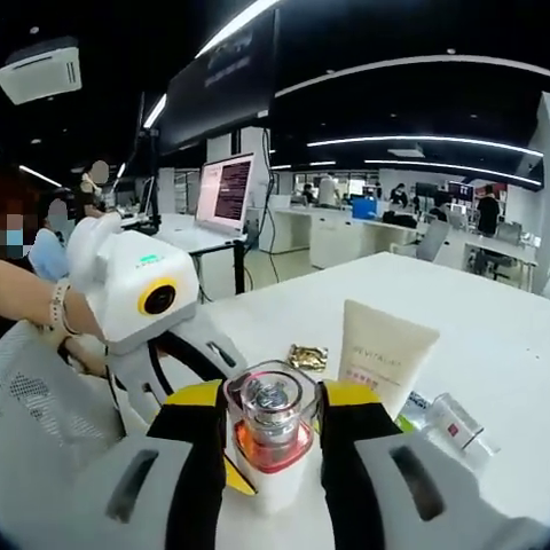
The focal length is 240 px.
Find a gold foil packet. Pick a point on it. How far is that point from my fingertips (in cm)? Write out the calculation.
Where the fingertips would meet: pixel (293, 374), depth: about 12.8 cm
Gold foil packet: pixel (308, 358), depth: about 37.2 cm
Forward = object depth - fingertip depth = 37.2 - 12.8 = 24.4 cm
Right of the fingertips: about 4.6 cm
Down from the fingertips: about 7.8 cm
Distance = sqrt(forward^2 + right^2 + down^2) = sqrt(24.4^2 + 4.6^2 + 7.8^2) = 26.0 cm
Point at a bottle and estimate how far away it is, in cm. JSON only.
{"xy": [272, 430], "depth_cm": 8.7}
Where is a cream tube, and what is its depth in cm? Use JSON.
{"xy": [380, 350], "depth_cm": 12.5}
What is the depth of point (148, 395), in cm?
12.7
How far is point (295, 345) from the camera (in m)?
0.407
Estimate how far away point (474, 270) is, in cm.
255.6
